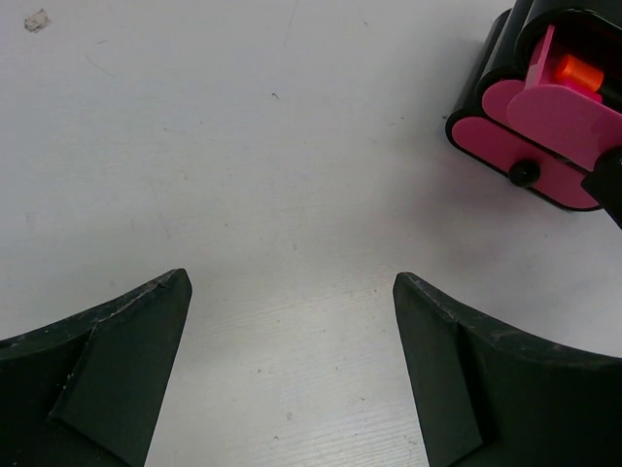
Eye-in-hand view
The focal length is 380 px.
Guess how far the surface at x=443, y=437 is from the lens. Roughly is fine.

0.10 m.

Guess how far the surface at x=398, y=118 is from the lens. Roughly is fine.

0.45 m.

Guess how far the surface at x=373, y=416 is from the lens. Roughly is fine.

0.33 m.

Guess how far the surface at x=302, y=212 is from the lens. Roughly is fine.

0.39 m.

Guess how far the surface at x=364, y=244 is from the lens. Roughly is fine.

0.39 m.

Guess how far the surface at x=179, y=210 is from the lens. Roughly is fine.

0.36 m.

